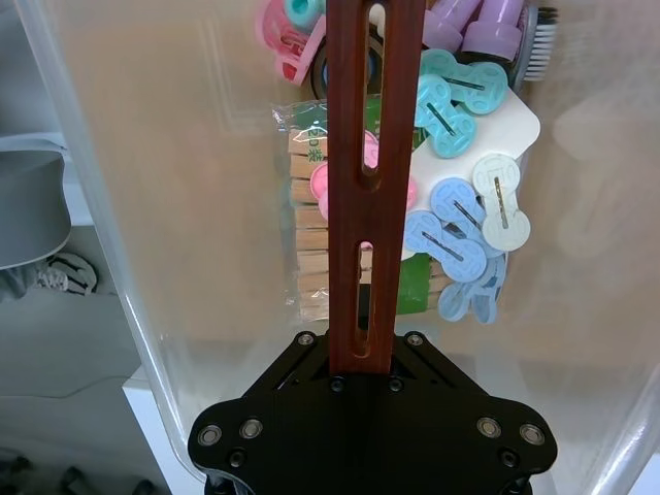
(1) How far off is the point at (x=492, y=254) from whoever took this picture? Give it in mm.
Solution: approximately 237 millimetres
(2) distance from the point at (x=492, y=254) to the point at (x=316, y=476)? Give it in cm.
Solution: approximately 17.9 centimetres
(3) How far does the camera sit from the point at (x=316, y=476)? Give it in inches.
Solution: approximately 3.8 inches
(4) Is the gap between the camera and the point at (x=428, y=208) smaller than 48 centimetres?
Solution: yes
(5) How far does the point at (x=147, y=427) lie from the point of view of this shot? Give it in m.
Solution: approximately 0.428 metres
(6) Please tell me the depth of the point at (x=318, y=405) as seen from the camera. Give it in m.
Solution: approximately 0.117 metres
